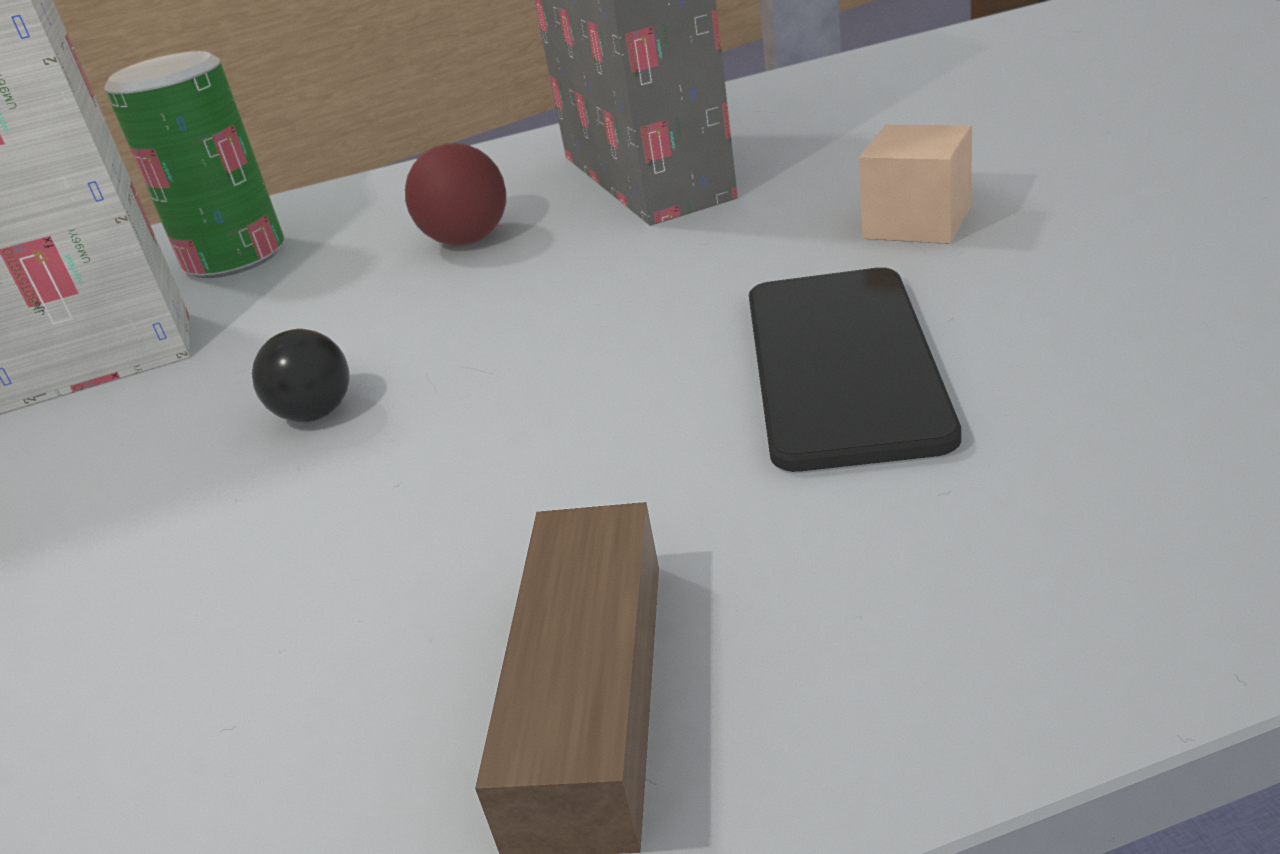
| the ball at (455, 194) observed depth (millimeters) | 608 |
| viewer distance to the cube at (916, 183) (millimeters) | 539 |
| the spot at pixel (908, 435) vs the block at (575, 688) nearer camera | block at (575, 688) |
| depth reading for the spot at pixel (110, 160) (millimeters) | 539 |
| the spot at pixel (147, 182) vs the spot at pixel (934, 367) depth delta (millimeters) | 198 |
| nearer to lens (the spot at pixel (179, 281) / the spot at pixel (733, 782)) | spot at pixel (733, 782) |
